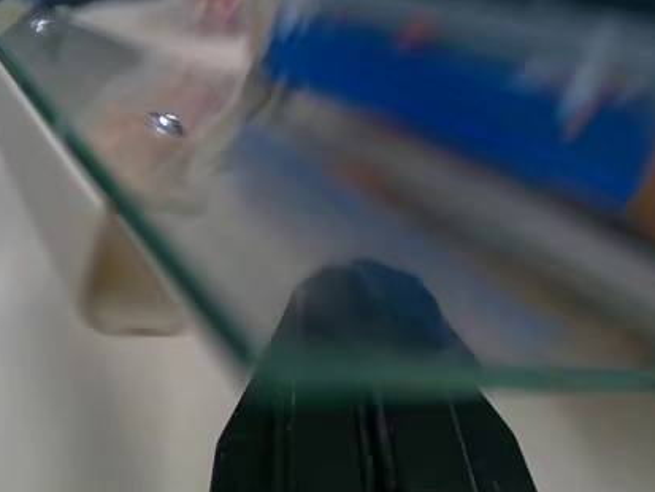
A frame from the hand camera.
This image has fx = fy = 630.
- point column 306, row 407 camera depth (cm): 6.6
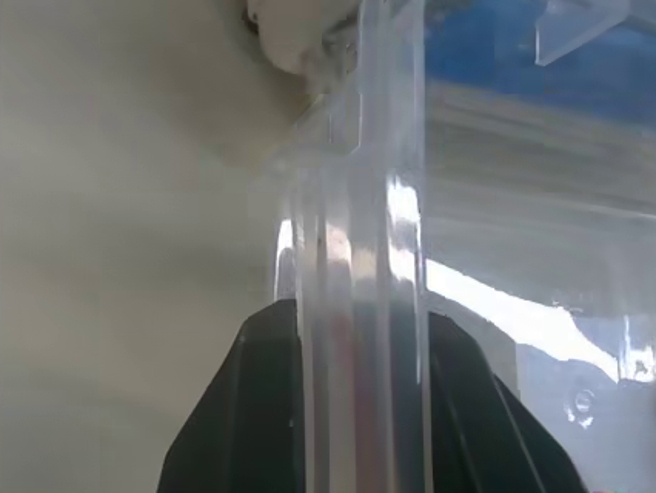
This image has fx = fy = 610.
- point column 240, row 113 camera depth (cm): 19.4
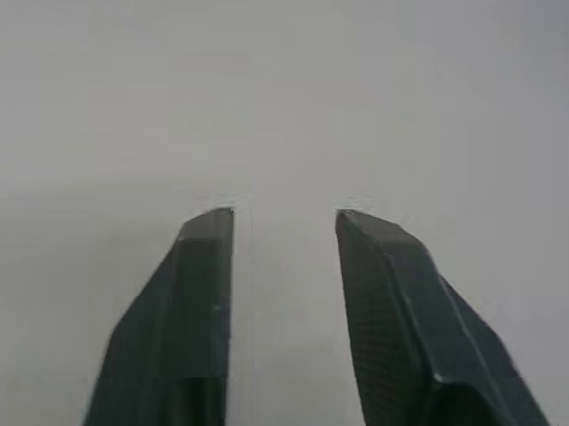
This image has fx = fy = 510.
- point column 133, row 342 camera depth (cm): 6.4
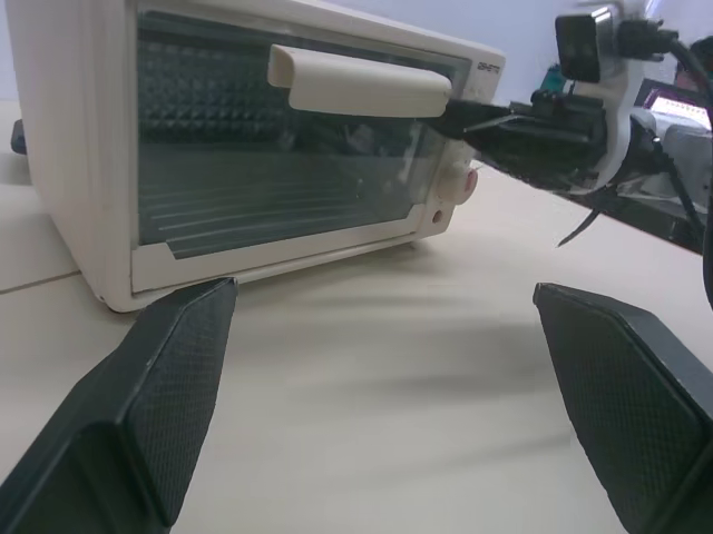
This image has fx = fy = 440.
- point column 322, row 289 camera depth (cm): 31.9
